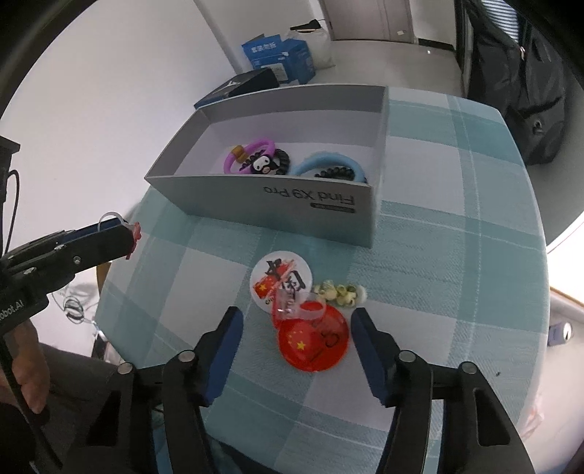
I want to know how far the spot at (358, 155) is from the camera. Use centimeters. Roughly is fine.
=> 17 centimeters
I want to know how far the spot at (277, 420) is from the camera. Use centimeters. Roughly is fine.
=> 11 centimeters
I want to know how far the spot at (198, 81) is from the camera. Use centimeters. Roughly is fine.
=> 78 centimeters
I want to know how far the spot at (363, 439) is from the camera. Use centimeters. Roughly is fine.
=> 9 centimeters
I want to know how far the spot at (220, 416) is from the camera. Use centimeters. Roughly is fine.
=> 12 centimeters
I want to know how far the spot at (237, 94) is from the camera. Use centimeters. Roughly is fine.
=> 74 centimeters
